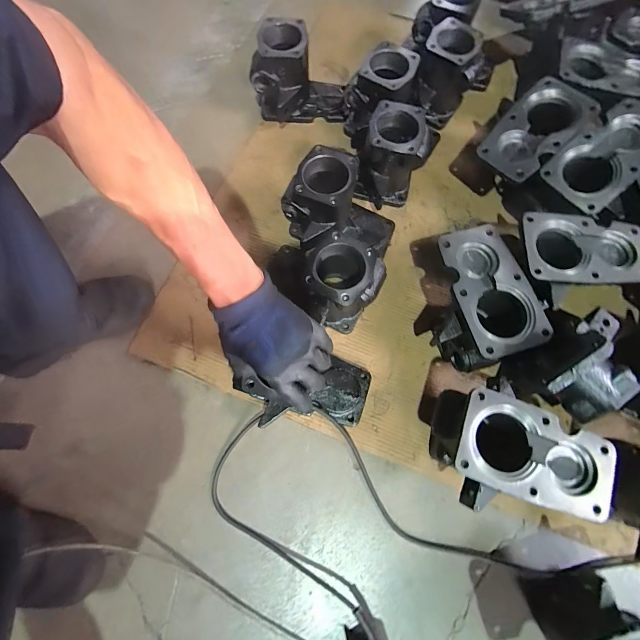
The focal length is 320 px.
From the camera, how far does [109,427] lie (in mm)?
537

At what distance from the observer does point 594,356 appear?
0.370m

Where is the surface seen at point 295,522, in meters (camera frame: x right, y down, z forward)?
(-0.037, 0.306, 0.489)

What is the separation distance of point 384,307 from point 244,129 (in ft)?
1.569

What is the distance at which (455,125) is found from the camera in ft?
2.273

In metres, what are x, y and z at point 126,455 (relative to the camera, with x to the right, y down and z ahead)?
(-0.314, 0.219, 0.524)

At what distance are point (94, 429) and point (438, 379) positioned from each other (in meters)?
0.579

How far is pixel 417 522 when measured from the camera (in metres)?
0.491

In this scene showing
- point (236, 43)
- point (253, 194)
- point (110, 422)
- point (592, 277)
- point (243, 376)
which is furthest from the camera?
point (236, 43)

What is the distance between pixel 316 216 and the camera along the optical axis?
53.8 cm

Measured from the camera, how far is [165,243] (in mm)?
288

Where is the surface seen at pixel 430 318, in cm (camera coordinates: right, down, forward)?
(19.5, -0.3, 57.3)

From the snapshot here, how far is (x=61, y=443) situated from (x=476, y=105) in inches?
40.53

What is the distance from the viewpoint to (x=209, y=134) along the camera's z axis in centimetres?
68.7

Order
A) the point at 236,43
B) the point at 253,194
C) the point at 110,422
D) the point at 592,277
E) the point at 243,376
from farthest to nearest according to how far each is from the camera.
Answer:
1. the point at 236,43
2. the point at 253,194
3. the point at 110,422
4. the point at 592,277
5. the point at 243,376

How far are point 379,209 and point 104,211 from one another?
20.93 inches

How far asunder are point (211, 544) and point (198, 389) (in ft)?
0.749

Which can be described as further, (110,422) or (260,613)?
(110,422)

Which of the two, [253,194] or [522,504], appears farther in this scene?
[253,194]

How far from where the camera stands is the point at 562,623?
0.424m

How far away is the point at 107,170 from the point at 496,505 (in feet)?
2.103

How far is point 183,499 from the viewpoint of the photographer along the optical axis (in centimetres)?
49.3

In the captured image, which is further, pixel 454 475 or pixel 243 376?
pixel 454 475
